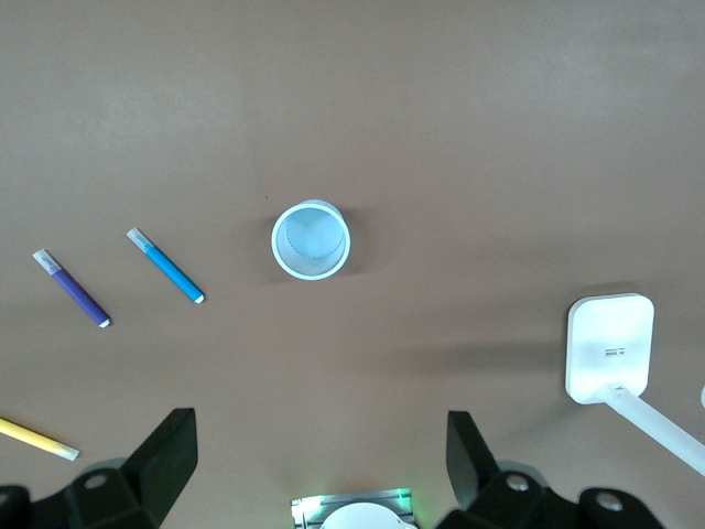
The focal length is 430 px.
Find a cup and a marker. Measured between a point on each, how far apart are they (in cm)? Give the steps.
Cup: at (310, 234), depth ≈ 56.7 cm
Marker: at (143, 243), depth ≈ 57.6 cm
Offset across the image ≈ 22.8 cm
Depth offset = 57.6 - 56.7 = 0.9 cm
Straight-line distance = √(offset across the image² + depth offset²) = √(22.8² + 0.9²) = 22.8 cm
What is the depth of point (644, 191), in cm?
58.1
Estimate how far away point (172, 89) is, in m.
0.53
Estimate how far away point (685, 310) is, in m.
0.63
